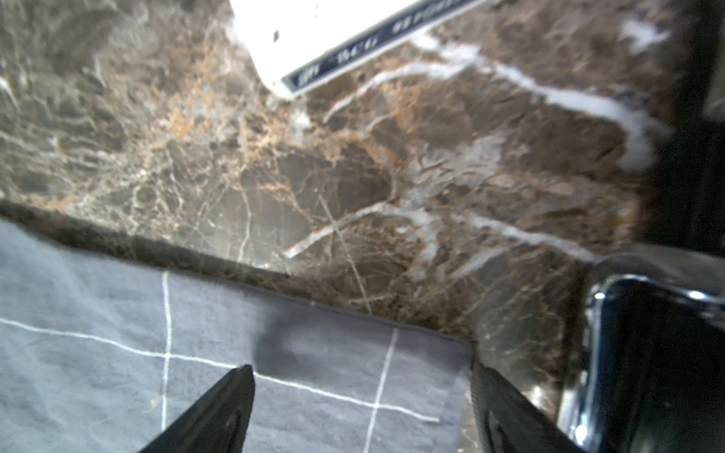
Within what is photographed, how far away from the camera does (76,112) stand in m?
0.103

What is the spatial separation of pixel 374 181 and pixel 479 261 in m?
0.047

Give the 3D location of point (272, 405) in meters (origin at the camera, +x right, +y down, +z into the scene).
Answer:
(-0.038, 0.072, 0.113)

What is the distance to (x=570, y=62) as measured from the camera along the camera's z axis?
8.0 cm

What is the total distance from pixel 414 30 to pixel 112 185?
5.11 inches

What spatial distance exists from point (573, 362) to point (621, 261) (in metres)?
0.038

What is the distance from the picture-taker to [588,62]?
8.0 centimetres

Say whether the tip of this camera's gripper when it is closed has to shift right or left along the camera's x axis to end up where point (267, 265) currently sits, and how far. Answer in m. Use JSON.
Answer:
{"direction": "left", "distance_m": 0.038}

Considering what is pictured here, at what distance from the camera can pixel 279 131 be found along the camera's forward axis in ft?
0.309

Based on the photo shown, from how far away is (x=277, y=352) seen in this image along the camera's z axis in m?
0.108

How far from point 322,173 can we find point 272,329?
0.211 feet

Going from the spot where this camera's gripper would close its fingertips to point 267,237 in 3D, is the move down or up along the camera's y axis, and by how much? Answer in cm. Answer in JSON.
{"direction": "up", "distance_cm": 4.8}

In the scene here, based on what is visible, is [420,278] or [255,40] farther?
[420,278]

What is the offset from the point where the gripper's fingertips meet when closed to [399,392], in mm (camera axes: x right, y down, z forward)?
(16, 11, 9)

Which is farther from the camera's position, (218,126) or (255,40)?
(218,126)

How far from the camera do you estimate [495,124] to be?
0.085m

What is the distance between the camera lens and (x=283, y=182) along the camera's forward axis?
0.318 feet

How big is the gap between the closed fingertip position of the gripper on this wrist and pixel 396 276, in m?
0.037

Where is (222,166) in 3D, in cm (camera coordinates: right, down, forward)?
(-5.3, -2.3, 9.9)

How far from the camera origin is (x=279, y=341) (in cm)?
10.7

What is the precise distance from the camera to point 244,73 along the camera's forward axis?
93 mm

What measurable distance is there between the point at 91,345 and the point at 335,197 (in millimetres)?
135

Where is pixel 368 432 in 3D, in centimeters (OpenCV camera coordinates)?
(0.4, 8.1, 10.9)
